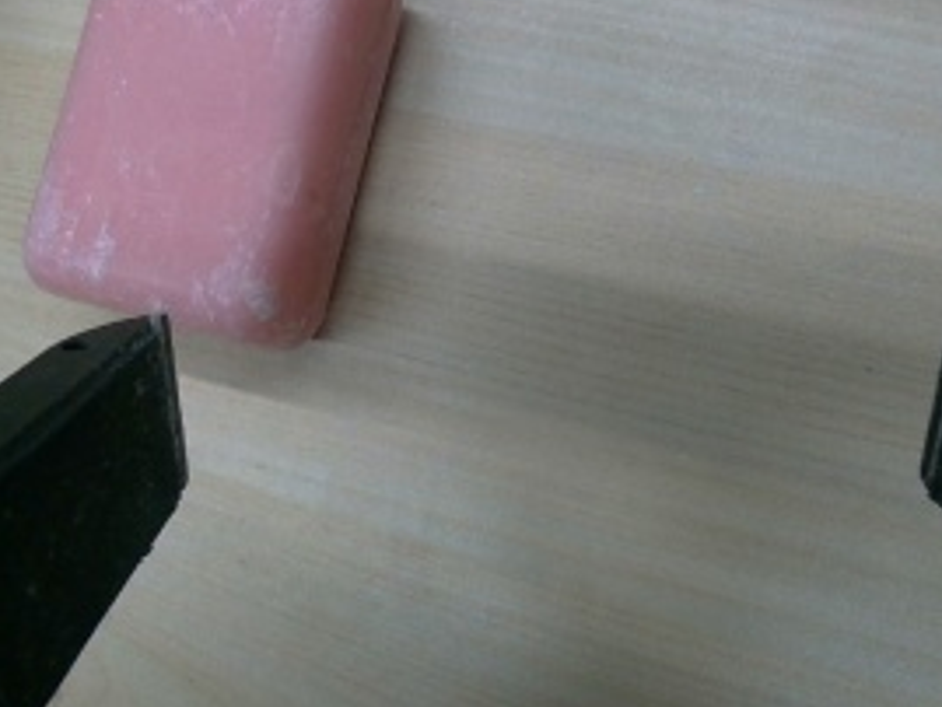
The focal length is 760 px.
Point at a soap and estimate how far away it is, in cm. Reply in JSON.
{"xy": [215, 117], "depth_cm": 13.1}
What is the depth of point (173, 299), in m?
0.129
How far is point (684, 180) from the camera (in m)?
0.141
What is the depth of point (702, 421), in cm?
13.7
